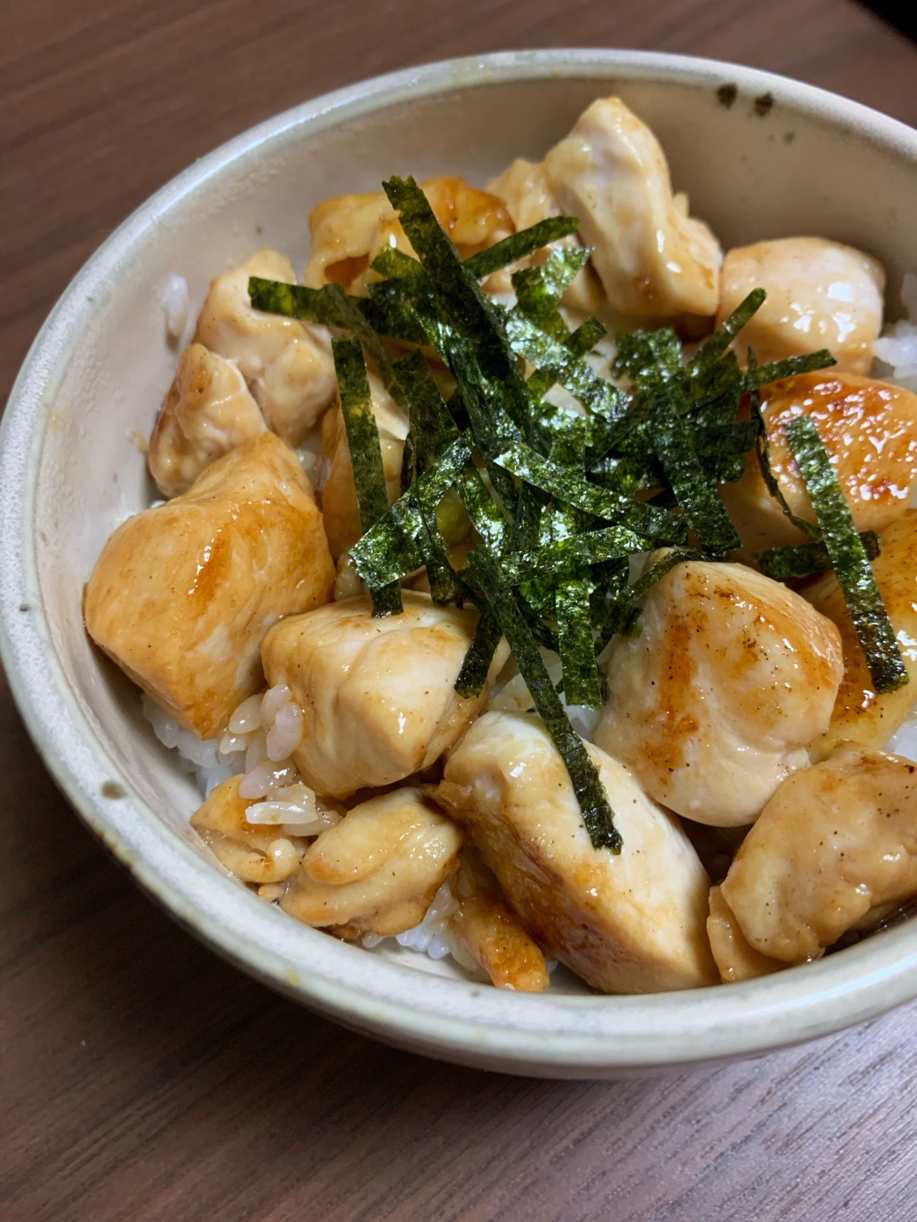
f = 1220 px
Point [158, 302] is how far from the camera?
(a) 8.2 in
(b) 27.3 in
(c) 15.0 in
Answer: (a)
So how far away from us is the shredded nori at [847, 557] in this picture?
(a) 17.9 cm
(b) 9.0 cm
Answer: (a)
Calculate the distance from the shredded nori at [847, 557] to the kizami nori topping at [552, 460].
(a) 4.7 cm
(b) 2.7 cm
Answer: (a)
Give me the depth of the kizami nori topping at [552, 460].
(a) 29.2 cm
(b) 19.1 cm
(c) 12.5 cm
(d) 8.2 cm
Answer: (b)
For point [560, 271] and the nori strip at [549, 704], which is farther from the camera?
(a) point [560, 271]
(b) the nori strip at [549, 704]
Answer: (a)
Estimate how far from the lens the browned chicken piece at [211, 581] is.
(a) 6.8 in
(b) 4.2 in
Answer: (a)
